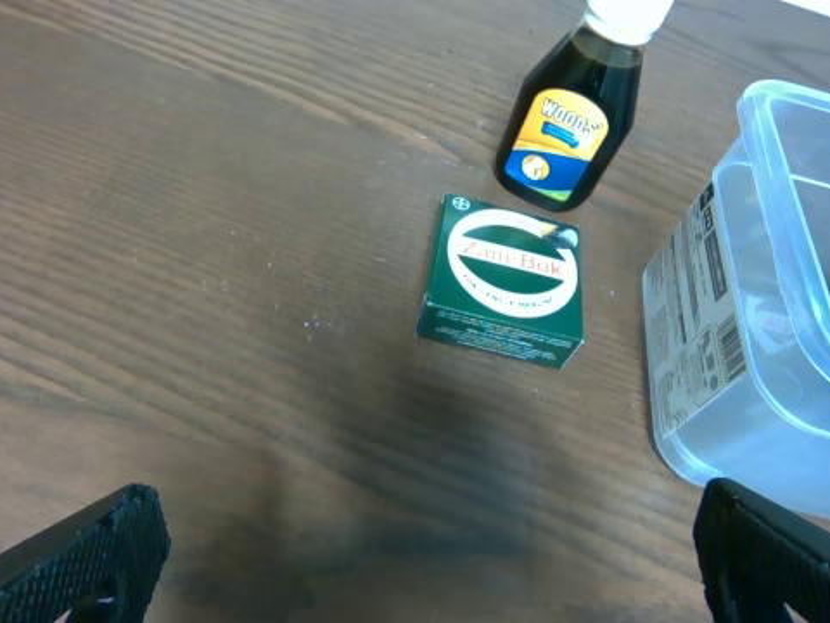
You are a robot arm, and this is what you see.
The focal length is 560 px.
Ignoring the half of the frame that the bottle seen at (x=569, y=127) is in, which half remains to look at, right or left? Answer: left
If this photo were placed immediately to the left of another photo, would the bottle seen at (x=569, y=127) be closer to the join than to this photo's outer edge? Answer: yes
